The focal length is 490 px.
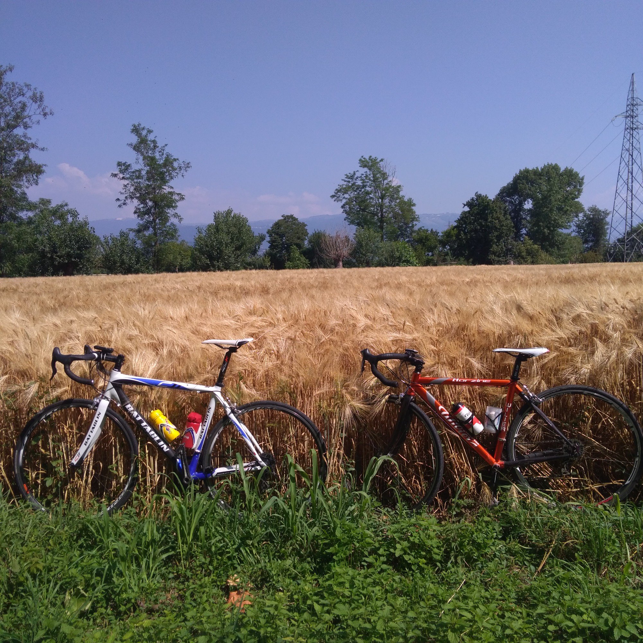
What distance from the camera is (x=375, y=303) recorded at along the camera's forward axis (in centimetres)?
634

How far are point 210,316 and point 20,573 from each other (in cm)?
322

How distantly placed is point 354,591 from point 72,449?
2.36 m

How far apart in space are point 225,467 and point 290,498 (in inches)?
21.7

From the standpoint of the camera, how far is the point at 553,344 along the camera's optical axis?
12.5 ft

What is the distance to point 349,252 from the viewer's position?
227 feet

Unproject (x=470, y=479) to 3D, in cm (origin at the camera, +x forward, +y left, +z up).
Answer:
(339, -104, -111)

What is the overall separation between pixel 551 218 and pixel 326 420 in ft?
274

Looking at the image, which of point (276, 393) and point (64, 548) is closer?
point (64, 548)

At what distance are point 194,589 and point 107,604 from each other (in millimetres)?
423

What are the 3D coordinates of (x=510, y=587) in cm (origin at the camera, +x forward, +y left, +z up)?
(237, -92, -130)

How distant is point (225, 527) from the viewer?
2.86 meters

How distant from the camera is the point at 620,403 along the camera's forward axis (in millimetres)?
3223

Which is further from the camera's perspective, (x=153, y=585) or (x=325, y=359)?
(x=325, y=359)

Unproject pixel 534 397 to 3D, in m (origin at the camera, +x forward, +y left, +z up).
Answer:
(3.25, -1.43, -0.51)

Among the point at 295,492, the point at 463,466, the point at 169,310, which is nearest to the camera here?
the point at 295,492

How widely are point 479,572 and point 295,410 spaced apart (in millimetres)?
1428

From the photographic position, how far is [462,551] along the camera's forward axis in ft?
8.86

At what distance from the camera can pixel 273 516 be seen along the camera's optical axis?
2934 millimetres

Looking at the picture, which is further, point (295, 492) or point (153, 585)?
point (295, 492)

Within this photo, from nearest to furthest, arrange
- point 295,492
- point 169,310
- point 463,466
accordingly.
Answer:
point 295,492 < point 463,466 < point 169,310

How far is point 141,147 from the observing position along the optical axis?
6234 cm

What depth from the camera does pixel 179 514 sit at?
9.05 ft
